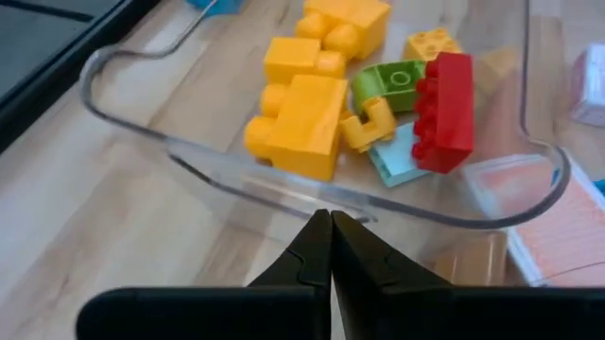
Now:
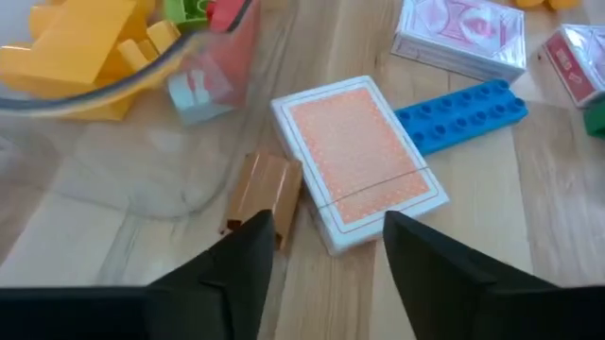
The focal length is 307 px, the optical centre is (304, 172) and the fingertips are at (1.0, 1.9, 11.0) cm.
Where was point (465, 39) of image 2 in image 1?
out of view
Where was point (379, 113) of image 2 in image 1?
[590, 198]
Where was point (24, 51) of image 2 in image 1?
[264, 124]
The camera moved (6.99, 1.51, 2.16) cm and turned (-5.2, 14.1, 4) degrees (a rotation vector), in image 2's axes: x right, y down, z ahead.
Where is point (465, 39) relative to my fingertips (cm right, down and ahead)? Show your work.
Same point in image 1: out of view, so can't triangulate
Depth ~ 21.5 cm
Right of the camera ~ 11.4 cm
Down from the camera ~ -9.5 cm
From the fingertips = (right, down, depth) - fingertips = (11.4, -9.5, 21.5) - (1.0, 1.9, 11.0) = (10.4, -11.4, 10.5) cm
Would the fingertips close on that exact spot? no
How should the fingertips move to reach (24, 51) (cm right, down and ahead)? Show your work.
Same point in image 1: (264, 124)
Lens distortion: small
Without the rotation = (264, 124) rotated by (5.2, -14.1, -4) degrees = (177, 97)
Parallax in x = 177 - 24 = 153 px
Pixels from centre = 177 - 304 = -127 px
Depth = (focal length * move right - pixels from centre * move ahead) / parallax = (307 * 6.99 - (-127) * 2.16) / 153 = (2145.93 - (-274.32)) / 153 = 2420.25 / 153 = 15.8 cm
Right of the camera ~ -14.6 cm
Down from the camera ~ -6.3 cm
From the fingertips = (right, down, depth) - fingertips = (-14.6, -6.3, 15.8) - (1.0, 1.9, 11.0) = (-15.6, -8.2, 4.8) cm
Would the fingertips close on that exact spot? no
